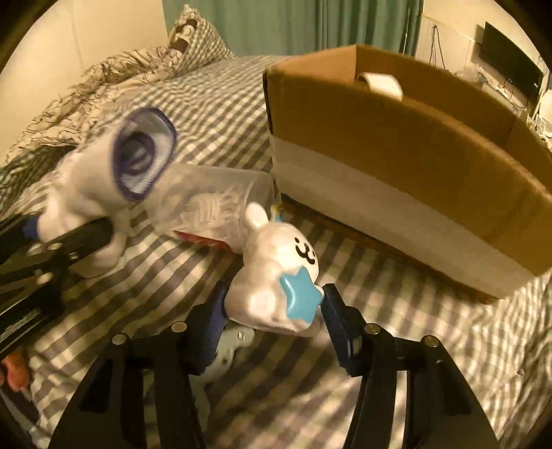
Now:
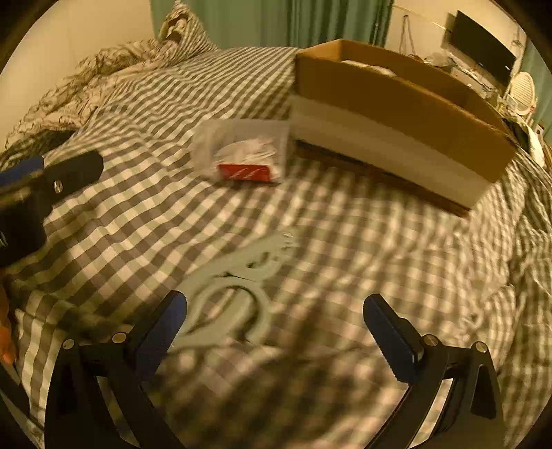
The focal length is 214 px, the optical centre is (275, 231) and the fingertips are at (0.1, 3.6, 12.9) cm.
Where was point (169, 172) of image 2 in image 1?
[134, 228]
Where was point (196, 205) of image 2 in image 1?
[154, 275]
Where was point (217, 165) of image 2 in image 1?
[174, 231]
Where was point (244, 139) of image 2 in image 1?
[213, 190]
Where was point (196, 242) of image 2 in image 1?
[148, 321]
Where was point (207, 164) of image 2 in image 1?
[166, 225]
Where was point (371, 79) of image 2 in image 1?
[373, 112]
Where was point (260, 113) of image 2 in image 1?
[252, 143]
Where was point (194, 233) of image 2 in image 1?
[149, 309]
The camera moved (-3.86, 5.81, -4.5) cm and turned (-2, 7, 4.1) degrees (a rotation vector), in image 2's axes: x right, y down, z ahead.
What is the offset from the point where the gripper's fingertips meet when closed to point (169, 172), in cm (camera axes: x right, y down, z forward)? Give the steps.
Same point in image 1: (134, 228)
Lens distortion: too large to triangulate
Depth by eye ≈ 18.4 cm
Right of the camera ≈ -10.4 cm
Down from the camera ≈ -5.8 cm
Offset = (right, down, depth) − fingertips = (-10.4, -5.8, 18.4) − (0.1, 3.6, 12.9) = (-10.5, -9.4, 5.5) cm
Between the fingers? no
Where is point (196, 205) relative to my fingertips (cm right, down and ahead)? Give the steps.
Same point in image 1: (154, 275)
Lens distortion: too large to triangulate
Depth by eye ≈ 17.6 cm
Right of the camera ≈ -6.9 cm
Down from the camera ≈ -2.3 cm
Offset = (right, down, depth) − fingertips = (-6.9, -2.3, 17.6) − (0.1, 3.6, 12.9) = (-7.0, -5.9, 4.7) cm
Between the fingers? no
